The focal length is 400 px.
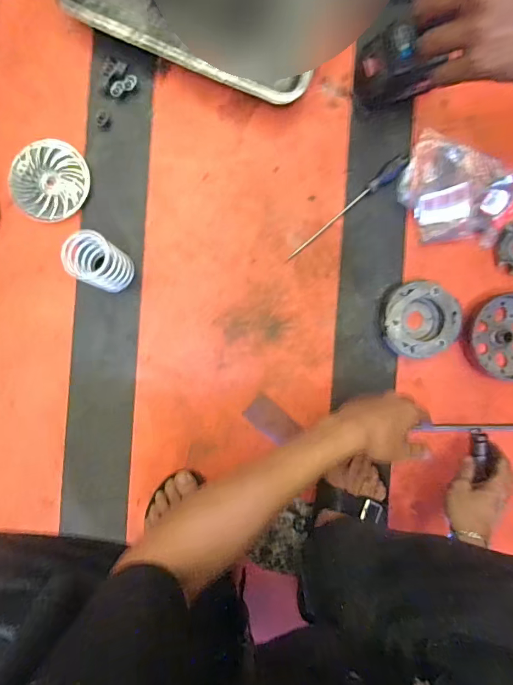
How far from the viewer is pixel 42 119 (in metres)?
0.608

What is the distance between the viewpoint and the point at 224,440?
2.038ft

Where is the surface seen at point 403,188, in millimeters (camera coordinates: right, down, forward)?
(231, -241, 627)

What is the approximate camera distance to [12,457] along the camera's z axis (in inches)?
24.47

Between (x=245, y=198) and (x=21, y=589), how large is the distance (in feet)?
1.782

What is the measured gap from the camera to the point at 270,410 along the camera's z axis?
2.049 ft

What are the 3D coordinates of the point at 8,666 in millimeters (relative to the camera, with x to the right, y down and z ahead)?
(-150, 196, 242)

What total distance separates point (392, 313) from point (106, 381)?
449 mm

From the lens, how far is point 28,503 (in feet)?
2.030

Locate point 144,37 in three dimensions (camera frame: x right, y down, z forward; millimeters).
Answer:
(-161, -440, 578)

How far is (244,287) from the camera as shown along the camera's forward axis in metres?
0.629

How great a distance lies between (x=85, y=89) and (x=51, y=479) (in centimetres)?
60.3

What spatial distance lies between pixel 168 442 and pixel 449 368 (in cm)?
45.2

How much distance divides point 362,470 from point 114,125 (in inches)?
25.73

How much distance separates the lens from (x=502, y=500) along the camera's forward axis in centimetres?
52.3

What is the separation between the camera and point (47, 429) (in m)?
0.618

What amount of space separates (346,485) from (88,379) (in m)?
0.418

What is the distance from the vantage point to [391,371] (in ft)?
2.083
